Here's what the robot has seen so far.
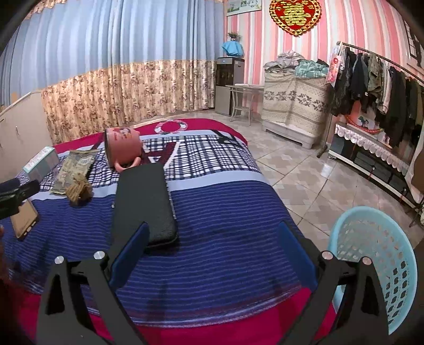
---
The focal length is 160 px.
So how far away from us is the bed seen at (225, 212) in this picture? 201 mm.
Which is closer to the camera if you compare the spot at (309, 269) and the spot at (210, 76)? The spot at (309, 269).
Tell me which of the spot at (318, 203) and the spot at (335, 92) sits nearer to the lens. The spot at (318, 203).
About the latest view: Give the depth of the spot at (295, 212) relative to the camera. 866 mm.
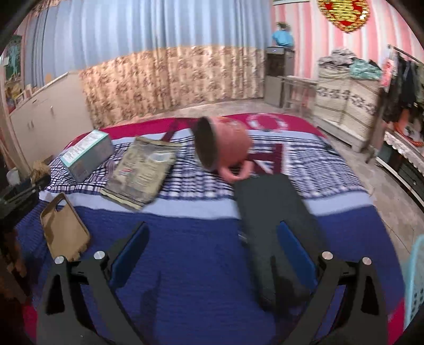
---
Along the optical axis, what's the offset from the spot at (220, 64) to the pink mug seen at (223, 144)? -1865 mm.
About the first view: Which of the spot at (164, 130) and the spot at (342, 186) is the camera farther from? The spot at (342, 186).
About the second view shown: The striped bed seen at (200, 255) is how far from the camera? 146 mm.
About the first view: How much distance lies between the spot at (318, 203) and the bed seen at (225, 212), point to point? 1022 mm.
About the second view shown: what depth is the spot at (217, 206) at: 192 mm.
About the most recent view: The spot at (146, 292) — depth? 113 mm.
